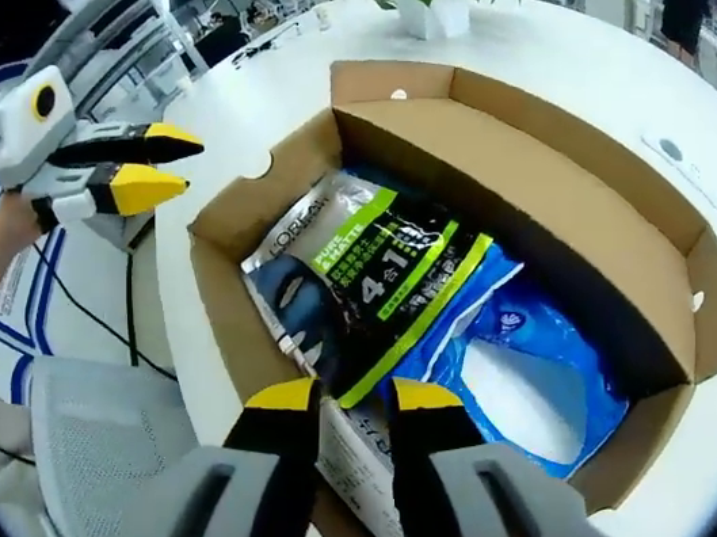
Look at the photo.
Distance of pixel <567, 262> from the lens?
approx. 10.1 centimetres
How far does pixel <564, 336> lie from the point of view of this shot?
approx. 10.7 centimetres
how far away is the box at pixel <567, 179> from the camera in this shot
approx. 14.9 centimetres
Please determine whether pixel <427, 315> is closer to the camera than pixel <355, 16>. (Y/N)
Y
Roughly how far is the box at pixel <567, 179> from pixel <355, 16> in the actual scene?
approx. 92.5 centimetres
